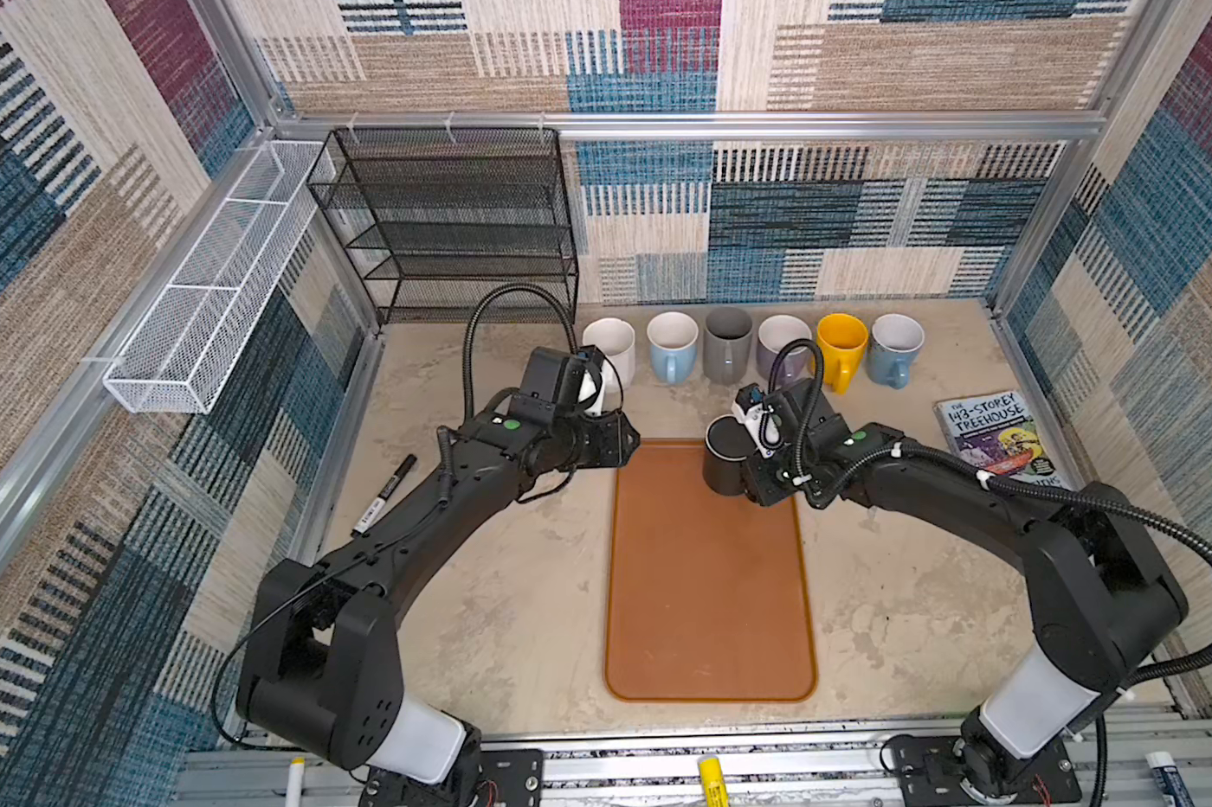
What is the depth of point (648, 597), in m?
0.886
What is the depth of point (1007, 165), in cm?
105.6
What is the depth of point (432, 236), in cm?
113.9
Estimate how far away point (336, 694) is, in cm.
42.9
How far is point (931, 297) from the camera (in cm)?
127.3
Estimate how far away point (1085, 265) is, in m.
1.033
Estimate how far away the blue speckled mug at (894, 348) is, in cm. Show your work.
Edges: (885, 384), (903, 313)
True span ≈ 11.9 cm
Span in the image = √((903 - 885)² + (384 - 313)²) = 73 px
Focal length ≈ 660 px
Distance from the camera = focal length · true span / span in the image = 660 · 11.9 / 73 = 107.6 cm
